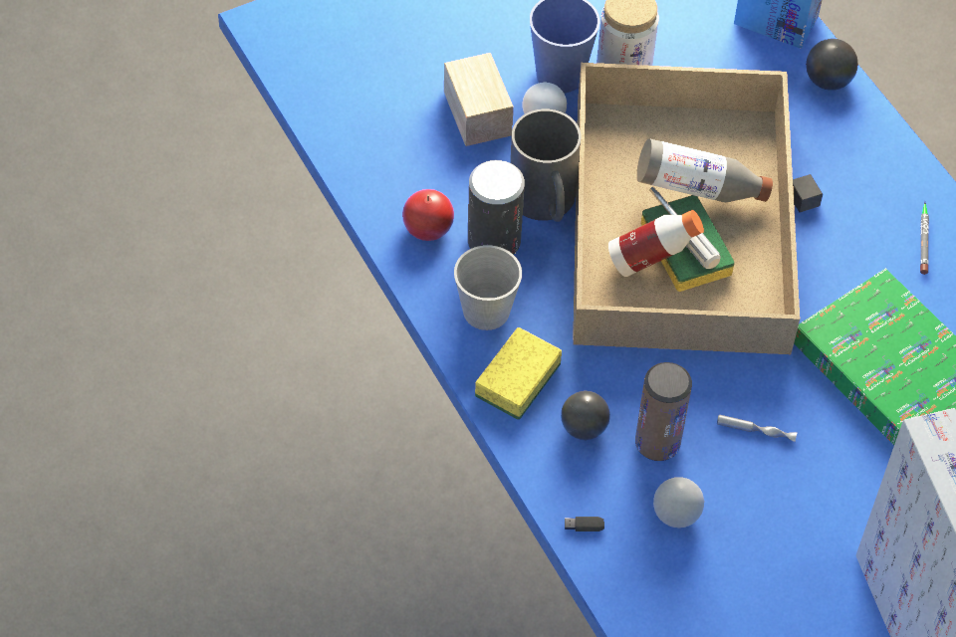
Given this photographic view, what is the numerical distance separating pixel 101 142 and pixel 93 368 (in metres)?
0.48

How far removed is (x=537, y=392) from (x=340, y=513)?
3.114 feet

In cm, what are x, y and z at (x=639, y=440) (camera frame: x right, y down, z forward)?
(18.5, 14.0, 244.1)

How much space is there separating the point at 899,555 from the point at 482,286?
617 millimetres

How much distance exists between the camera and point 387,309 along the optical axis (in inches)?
141.56

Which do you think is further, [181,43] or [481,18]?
[181,43]

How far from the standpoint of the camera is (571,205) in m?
2.66

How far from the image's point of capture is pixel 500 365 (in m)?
2.49

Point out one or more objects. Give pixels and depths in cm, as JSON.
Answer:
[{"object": "USB stick", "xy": [585, 524], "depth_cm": 239.6}, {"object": "mug", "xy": [547, 162], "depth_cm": 255.5}]

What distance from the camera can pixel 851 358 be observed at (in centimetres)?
249.9

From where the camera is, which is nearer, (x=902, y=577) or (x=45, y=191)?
(x=902, y=577)

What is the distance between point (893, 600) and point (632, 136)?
2.391 ft

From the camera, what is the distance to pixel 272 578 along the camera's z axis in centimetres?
330.4

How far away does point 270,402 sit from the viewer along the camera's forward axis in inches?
137.23

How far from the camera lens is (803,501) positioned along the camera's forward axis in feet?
7.97

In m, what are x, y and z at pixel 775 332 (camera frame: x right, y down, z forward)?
(0.349, 0.017, 2.507)

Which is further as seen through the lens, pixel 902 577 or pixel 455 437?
pixel 455 437

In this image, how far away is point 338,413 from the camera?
347.6 cm
